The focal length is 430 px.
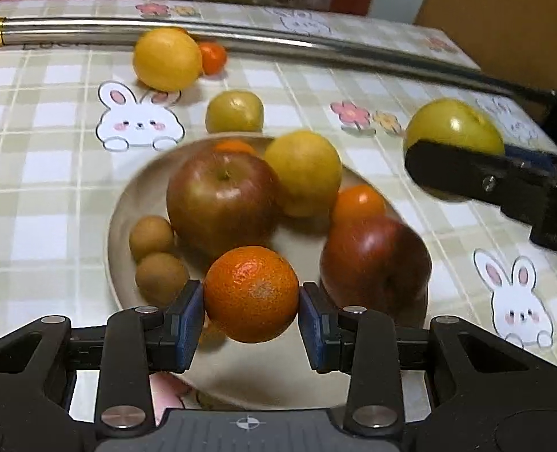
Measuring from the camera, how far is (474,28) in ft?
2.153

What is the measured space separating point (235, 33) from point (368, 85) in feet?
0.527

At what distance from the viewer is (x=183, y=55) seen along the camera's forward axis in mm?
332

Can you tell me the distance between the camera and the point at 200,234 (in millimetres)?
221

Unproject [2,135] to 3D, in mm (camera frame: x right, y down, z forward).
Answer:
(-213, -67, 276)

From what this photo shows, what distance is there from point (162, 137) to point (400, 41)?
1.454ft

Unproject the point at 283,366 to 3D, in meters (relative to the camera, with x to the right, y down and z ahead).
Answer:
(0.003, 0.076, 0.224)

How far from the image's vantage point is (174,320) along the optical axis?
114 millimetres

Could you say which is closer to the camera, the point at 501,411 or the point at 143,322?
the point at 501,411

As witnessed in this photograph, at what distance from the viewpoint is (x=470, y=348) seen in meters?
0.088

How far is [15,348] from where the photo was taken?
0.260 feet

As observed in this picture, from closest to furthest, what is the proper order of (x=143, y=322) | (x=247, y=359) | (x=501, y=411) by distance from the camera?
(x=501, y=411) < (x=143, y=322) < (x=247, y=359)

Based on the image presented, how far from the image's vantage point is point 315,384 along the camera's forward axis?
0.220 meters

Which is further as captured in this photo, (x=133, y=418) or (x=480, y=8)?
(x=480, y=8)

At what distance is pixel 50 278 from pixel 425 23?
2.529 feet

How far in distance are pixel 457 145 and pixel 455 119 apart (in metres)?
0.022

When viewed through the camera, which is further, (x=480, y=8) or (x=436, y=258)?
(x=480, y=8)

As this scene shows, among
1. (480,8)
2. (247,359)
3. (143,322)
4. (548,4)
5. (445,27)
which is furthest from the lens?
(445,27)

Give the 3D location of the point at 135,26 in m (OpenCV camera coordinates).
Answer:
(-0.143, -0.200, 0.380)

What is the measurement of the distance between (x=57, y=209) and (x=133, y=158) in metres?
0.072

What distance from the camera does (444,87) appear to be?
1.712ft

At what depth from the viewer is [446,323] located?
99 mm

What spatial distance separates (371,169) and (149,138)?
7.43 inches
